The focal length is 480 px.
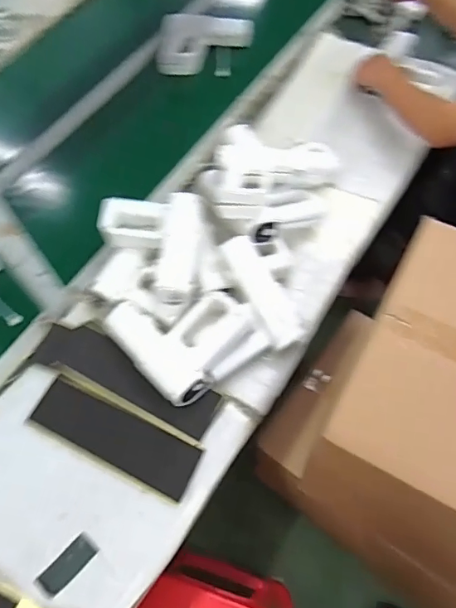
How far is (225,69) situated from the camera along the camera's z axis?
1291 mm

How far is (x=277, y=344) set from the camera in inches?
33.18

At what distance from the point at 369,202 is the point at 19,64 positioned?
117.9 cm

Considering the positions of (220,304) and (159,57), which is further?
(159,57)

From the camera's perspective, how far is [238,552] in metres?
1.48

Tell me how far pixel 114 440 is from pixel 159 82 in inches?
36.86

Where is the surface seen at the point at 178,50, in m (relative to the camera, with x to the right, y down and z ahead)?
(-0.128, -0.657, 1.250)

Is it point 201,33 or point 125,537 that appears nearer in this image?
point 125,537

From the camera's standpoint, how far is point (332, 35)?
134.2 cm

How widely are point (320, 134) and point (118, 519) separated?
36.24 inches

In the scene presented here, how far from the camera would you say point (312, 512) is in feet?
4.91

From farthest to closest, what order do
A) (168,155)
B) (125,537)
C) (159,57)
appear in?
(168,155) > (159,57) > (125,537)

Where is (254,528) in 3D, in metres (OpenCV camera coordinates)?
(0.082, 0.706, 1.507)

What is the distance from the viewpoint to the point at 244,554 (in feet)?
4.84

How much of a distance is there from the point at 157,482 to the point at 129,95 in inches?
38.81

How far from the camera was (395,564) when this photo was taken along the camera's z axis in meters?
1.42

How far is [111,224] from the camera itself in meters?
0.96

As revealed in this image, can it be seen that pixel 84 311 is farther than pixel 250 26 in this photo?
No

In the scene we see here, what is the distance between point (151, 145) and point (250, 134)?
1.285ft

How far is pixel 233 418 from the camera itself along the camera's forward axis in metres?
0.82

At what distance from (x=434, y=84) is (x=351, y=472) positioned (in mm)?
1124

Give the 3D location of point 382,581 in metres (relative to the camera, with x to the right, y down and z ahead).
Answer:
(0.459, 0.825, 1.425)

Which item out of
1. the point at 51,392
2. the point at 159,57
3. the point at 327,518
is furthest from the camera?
the point at 327,518
